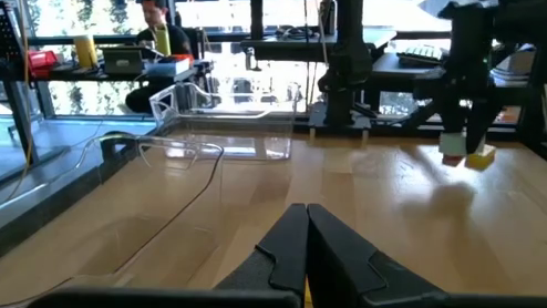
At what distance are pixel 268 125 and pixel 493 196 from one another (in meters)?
0.447

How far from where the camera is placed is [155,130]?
29.11 inches

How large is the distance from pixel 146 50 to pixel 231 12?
139.4 centimetres

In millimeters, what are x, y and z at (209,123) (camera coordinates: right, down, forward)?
(-145, -69, 812)

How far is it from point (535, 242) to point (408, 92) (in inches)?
30.28

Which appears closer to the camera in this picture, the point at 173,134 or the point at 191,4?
the point at 173,134

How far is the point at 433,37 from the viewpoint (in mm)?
3346

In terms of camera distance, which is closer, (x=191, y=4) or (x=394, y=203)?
(x=394, y=203)

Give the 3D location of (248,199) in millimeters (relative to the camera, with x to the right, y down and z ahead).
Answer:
(-36, 65, 510)

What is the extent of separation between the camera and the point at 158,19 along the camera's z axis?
261.4 cm

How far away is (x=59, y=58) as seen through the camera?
2300 mm

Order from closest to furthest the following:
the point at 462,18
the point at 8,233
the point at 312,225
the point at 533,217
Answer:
the point at 312,225, the point at 8,233, the point at 533,217, the point at 462,18

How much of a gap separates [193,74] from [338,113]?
68.89 inches

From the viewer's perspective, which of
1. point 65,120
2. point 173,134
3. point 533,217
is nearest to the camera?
point 533,217

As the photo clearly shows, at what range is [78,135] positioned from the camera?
3322 mm

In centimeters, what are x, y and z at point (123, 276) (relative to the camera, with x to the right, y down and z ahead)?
(-15.3, 12.5, 36.0)

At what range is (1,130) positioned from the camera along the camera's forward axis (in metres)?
3.478

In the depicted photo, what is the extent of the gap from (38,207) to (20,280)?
4.78 inches

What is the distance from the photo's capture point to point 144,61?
6.823ft

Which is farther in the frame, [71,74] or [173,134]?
[71,74]

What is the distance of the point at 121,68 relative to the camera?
2049 millimetres

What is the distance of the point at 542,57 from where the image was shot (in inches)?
25.86

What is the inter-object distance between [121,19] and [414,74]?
3.083 m
